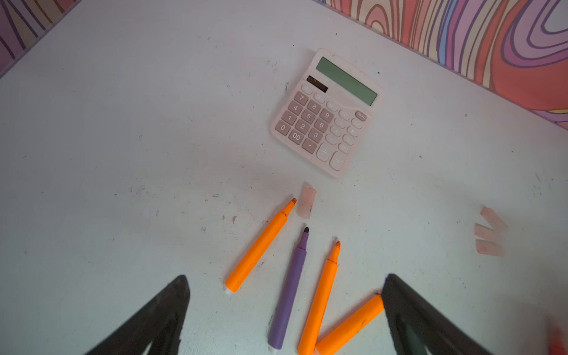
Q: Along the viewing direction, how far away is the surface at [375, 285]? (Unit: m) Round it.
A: around 0.25 m
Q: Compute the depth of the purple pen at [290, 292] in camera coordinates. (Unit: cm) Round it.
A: around 22 cm
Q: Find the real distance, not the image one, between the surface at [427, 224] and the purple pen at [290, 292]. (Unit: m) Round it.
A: around 0.22 m
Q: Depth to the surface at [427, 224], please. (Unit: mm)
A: around 294 mm
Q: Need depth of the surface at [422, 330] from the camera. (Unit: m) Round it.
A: around 0.07 m
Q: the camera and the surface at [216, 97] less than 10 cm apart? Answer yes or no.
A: no
